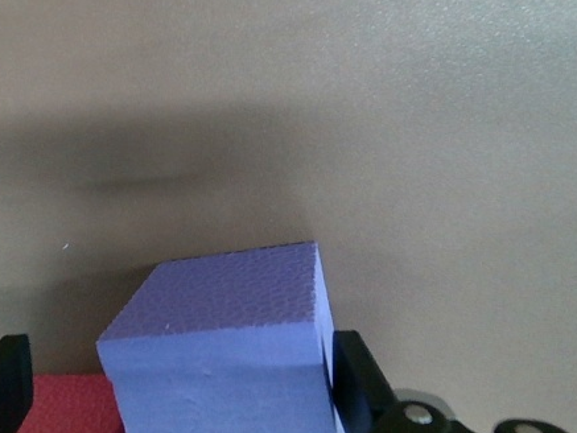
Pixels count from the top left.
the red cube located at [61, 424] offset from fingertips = Left 43 millimeters; down 37 millimeters; forward 11 millimeters
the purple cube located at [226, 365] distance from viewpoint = 132 millimeters
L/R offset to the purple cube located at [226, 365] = Right 13 millimeters
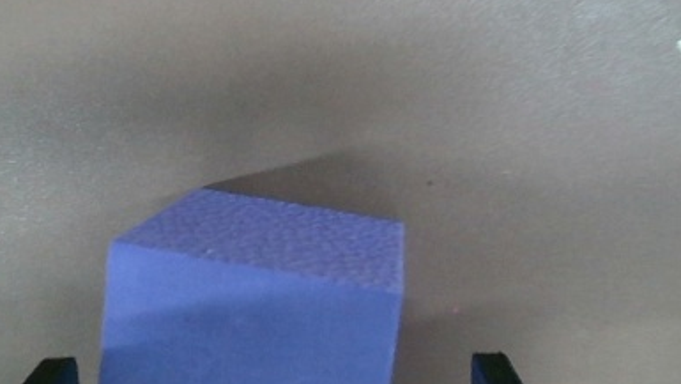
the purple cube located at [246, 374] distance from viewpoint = 141 millimeters
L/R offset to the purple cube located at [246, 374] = Left 5 millimeters
